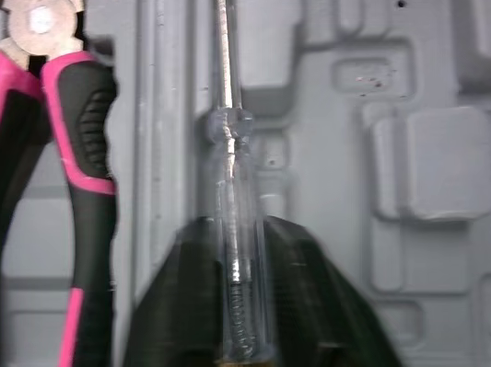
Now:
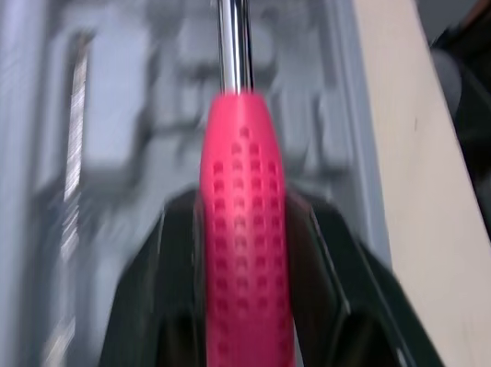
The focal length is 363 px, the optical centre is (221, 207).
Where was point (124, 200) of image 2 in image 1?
[279, 126]
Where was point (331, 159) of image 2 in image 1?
out of view
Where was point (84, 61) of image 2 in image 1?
out of view
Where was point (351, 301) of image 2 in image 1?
on the gripper
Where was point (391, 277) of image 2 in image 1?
on the gripper
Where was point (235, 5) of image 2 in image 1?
out of view
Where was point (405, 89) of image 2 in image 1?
out of view
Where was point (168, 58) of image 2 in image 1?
out of view
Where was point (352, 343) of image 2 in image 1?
on the gripper
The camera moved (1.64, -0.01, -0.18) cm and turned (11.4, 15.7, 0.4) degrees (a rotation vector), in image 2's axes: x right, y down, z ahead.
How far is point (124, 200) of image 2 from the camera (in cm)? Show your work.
Match in image 1: (279, 126)
Lens distortion: small
Without the rotation = (279, 126) rotated by (-11.4, -15.7, -0.4) degrees = (178, 200)
Parallax in x = 178 − 124 = 54 px
Pixels from centre = 178 − 221 = -43 px
Depth = (focal length × move right − pixels from centre × move ahead) / parallax = (363 × 1.64 − (-43) × (-0.18)) / 54 = (595.32 − 7.74) / 54 = 587.58 / 54 = 10.9 cm
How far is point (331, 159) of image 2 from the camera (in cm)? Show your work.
Match in image 1: out of view, so can't triangulate
Estimated depth ≈ 12.2 cm
